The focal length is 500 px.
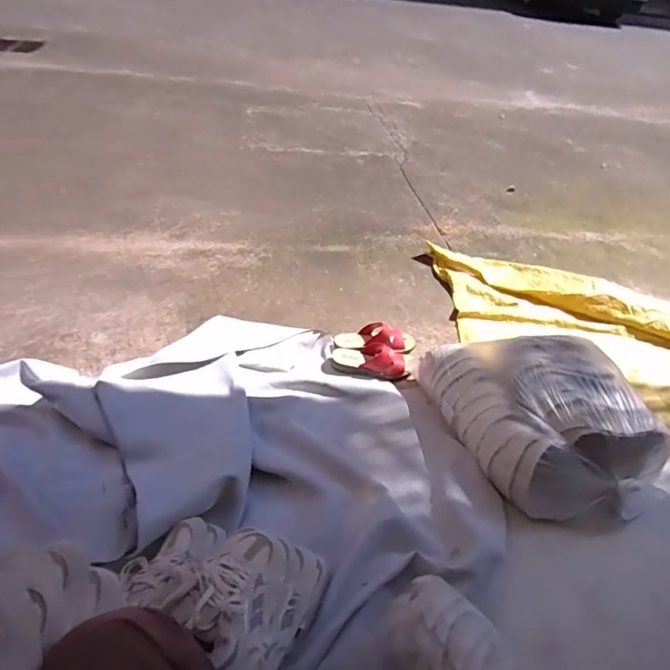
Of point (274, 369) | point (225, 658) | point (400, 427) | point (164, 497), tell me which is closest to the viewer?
point (225, 658)

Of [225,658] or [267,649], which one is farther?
[267,649]

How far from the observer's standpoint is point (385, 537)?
0.93 m

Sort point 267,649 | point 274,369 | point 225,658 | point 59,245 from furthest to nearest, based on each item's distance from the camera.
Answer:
point 59,245 → point 274,369 → point 267,649 → point 225,658

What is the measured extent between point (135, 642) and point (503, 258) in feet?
5.86

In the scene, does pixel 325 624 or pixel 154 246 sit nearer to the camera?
pixel 325 624

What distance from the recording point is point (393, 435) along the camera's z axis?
1162mm

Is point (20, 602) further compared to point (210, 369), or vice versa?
point (210, 369)

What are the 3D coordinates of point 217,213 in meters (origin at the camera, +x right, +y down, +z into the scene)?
(-0.491, -0.515, 2.157)

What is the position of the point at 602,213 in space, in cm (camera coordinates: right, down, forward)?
(141.3, -63.9, 250.5)

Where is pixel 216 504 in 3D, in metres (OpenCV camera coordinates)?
(-0.218, 0.318, 0.947)

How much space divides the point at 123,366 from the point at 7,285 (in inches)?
25.43

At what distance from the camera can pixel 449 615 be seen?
2.313 feet

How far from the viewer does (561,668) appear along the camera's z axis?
0.80 m

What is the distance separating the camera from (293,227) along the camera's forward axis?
2.13m

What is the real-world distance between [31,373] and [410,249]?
4.304ft

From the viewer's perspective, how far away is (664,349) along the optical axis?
1465 mm

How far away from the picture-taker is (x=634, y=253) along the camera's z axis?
6.646 ft

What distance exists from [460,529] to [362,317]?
790 millimetres

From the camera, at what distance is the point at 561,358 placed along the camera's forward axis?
3.490 feet

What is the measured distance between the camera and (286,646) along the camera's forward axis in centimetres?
77.8

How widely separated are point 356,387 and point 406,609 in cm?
61.8

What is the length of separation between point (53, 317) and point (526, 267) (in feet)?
5.16
